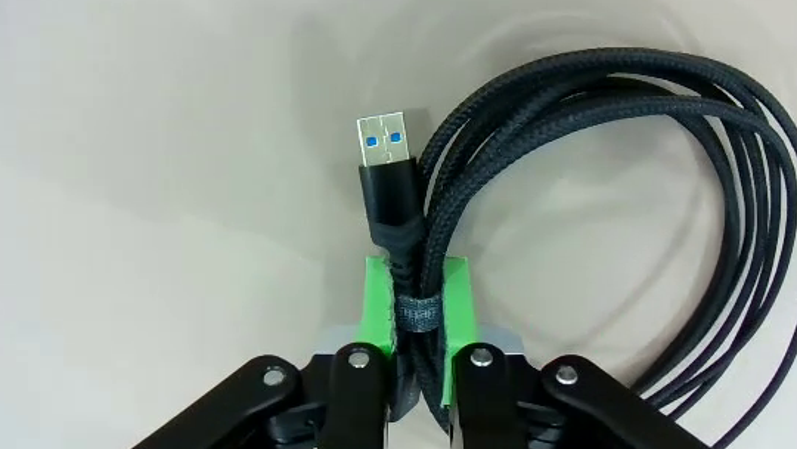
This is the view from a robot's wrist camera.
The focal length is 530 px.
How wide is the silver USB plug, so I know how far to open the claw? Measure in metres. 0.011
